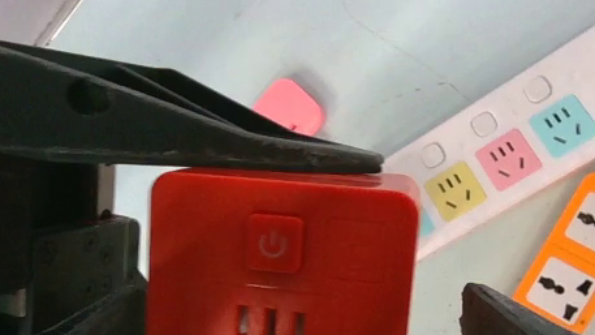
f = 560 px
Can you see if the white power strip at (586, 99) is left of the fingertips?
No
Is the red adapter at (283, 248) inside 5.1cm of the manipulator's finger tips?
Yes
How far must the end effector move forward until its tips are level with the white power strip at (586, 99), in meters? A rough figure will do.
The white power strip at (586, 99) is 0.23m ahead.
